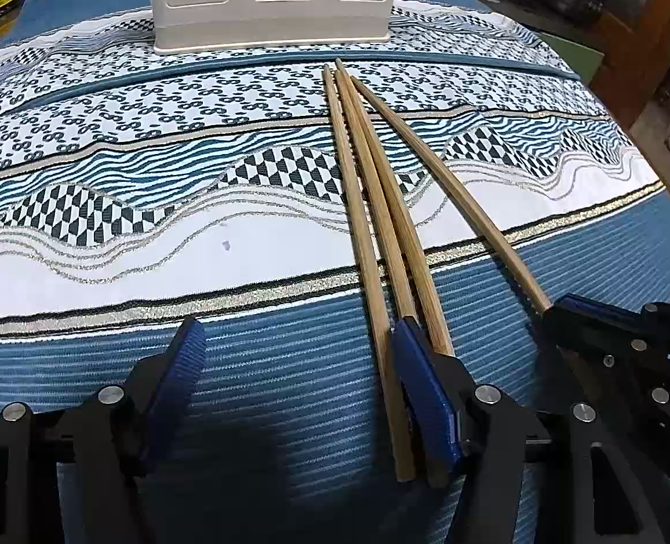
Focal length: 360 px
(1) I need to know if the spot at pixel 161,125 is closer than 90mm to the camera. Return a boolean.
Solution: False
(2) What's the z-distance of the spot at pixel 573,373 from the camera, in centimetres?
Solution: 13.9cm.
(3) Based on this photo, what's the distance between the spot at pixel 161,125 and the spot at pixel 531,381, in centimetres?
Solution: 22.6cm.
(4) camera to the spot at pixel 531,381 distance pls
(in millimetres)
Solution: 135mm.
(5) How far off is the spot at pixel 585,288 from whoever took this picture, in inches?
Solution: 6.5in.
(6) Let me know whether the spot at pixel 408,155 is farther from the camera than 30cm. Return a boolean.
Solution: False
